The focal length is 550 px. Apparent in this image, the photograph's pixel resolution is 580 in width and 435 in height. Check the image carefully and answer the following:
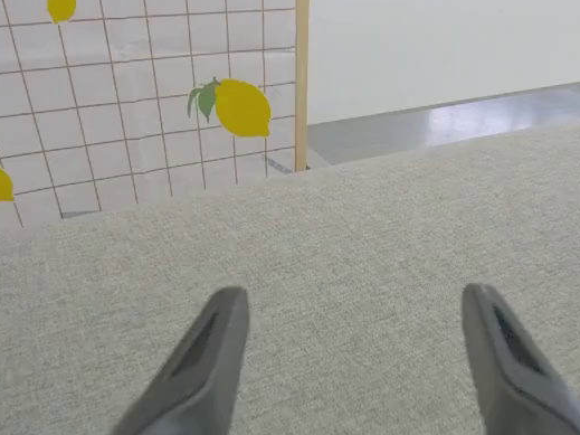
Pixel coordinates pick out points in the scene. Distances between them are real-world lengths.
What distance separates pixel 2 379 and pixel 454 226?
0.598 feet

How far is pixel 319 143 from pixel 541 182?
0.79m

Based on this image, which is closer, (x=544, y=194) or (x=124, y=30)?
(x=544, y=194)

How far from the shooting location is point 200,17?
70.7 cm

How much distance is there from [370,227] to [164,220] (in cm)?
9.2

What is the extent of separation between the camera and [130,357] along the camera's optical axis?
0.572ft

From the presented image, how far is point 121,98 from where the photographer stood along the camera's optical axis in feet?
2.35

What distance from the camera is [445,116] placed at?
119.3 cm

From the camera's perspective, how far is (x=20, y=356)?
0.18m

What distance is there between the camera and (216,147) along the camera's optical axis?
802 mm

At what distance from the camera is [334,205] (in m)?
0.26

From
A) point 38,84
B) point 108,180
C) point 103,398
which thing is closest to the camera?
point 103,398

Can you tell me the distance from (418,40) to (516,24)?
0.805 ft

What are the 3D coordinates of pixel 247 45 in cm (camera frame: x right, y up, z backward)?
(-5.5, 22.6, -74.7)

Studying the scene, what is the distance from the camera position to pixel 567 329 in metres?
0.18

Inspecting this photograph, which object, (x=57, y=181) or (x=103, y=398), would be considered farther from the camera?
(x=57, y=181)

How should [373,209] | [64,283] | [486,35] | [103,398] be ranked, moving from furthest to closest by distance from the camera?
[486,35], [373,209], [64,283], [103,398]

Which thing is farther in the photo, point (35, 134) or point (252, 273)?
point (35, 134)

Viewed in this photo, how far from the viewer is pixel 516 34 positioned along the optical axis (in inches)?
44.78

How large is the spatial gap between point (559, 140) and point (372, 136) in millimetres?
780

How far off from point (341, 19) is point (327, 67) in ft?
0.27

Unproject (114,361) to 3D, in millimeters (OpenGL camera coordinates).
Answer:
(-55, -45, -173)

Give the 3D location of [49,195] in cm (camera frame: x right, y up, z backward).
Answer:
(-31.2, 2.8, -74.2)
